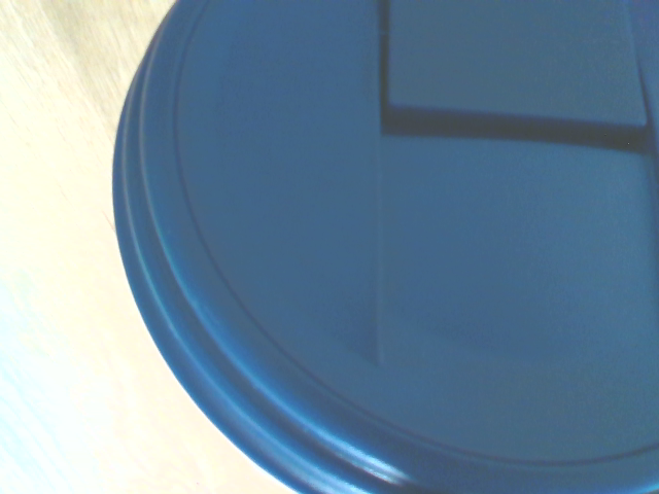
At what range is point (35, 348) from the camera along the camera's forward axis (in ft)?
1.208

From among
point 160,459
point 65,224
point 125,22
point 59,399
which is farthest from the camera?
point 160,459

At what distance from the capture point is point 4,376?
0.372 m

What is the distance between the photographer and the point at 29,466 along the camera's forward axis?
426mm

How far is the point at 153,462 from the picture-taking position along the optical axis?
470mm

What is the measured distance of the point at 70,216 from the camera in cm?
32.8

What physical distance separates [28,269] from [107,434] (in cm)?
15.5

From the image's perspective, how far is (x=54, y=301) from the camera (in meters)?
0.354

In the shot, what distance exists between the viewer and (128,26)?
282mm

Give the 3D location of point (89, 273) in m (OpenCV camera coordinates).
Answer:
(-0.135, 0.018, 0.352)

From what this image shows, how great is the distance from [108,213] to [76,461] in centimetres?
20.7

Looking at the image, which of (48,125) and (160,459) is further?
(160,459)

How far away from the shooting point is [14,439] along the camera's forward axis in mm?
406

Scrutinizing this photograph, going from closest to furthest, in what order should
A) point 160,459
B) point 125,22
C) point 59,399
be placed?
point 125,22 → point 59,399 → point 160,459

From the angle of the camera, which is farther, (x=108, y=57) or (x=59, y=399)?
(x=59, y=399)

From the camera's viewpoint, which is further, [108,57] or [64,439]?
[64,439]

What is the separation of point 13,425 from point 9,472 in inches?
1.93

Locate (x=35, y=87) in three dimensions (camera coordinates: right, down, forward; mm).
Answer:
(-133, -69, 284)

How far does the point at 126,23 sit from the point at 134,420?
27.4 cm

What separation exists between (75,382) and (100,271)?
88 mm

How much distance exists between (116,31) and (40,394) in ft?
0.769

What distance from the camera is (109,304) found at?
0.369m

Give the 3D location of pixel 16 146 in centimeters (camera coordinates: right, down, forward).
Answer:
(-14.8, -4.5, 29.7)
